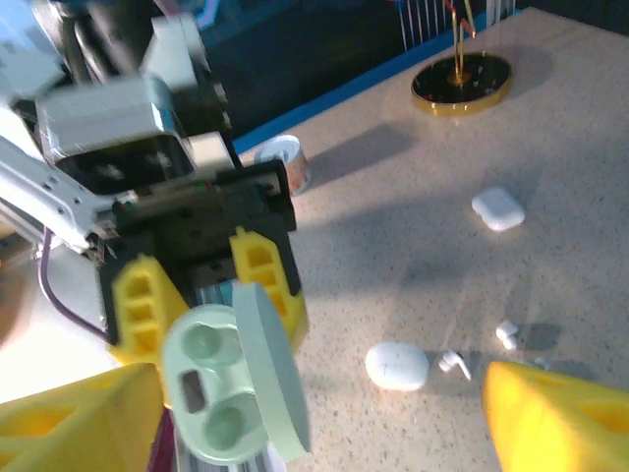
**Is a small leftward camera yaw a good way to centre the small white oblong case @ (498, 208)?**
No.

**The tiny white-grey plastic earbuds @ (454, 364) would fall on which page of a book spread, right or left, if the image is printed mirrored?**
Left.

